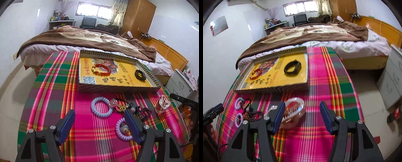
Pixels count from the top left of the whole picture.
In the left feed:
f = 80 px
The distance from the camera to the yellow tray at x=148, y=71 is 0.36 metres.
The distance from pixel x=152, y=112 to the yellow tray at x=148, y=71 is 0.23 metres.
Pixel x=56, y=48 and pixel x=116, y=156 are 0.67 metres apart.
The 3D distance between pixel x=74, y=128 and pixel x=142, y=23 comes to 2.56 metres.
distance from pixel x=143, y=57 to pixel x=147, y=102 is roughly 0.83 metres
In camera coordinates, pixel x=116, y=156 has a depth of 0.11 metres.
